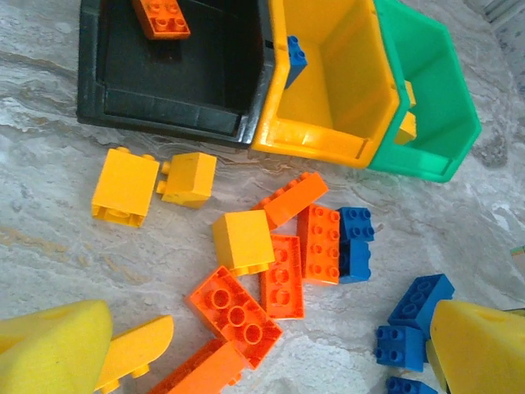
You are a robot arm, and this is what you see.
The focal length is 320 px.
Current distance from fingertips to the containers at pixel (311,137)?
19.9 cm
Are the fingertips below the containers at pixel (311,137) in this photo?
yes
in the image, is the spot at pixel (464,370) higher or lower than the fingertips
lower
